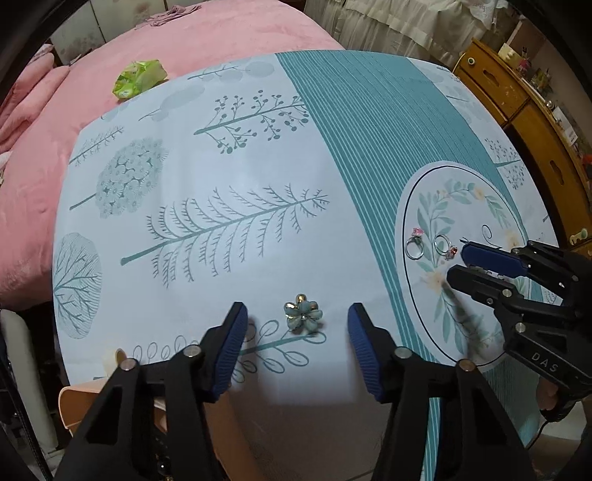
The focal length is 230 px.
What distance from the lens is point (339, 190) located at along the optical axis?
16.1cm

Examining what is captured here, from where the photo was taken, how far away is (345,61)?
0.220 meters

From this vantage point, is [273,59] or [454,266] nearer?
[454,266]

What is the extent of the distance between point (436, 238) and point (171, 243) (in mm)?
200

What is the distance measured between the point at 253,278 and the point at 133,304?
9.3 centimetres

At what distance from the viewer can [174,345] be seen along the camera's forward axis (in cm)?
12.5

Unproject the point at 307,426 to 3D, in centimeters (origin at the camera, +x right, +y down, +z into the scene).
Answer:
(0.8, 11.4, 11.6)

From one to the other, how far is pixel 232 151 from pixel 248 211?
0.058 metres

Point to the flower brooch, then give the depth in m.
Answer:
(303, 313), 0.130 m

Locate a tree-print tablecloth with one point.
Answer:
[207,207]

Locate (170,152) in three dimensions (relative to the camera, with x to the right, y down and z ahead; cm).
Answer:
(-10.9, -8.7, 16.5)

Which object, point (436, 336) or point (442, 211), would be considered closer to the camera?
point (436, 336)

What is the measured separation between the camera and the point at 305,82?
0.199 metres

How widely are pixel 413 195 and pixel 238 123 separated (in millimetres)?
162

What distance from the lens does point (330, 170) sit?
16.6cm

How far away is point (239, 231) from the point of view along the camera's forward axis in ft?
0.488

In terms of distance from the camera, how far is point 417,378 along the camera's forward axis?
6.0cm

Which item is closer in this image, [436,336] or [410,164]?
[436,336]

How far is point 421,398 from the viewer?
51mm
